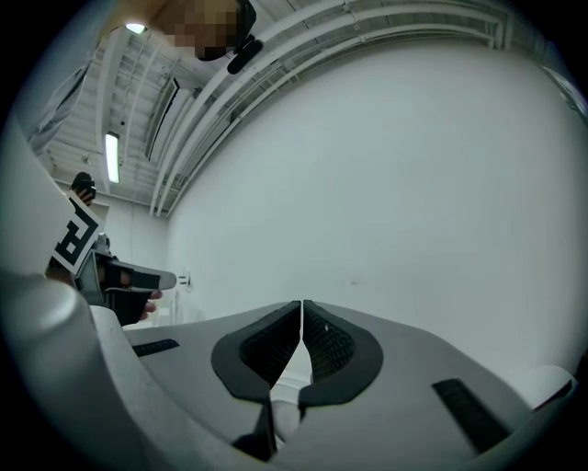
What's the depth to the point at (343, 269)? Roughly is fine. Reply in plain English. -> 459 mm or so.
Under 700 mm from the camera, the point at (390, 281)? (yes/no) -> Yes.
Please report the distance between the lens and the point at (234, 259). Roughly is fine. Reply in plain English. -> It's roughly 812 mm from the lens.
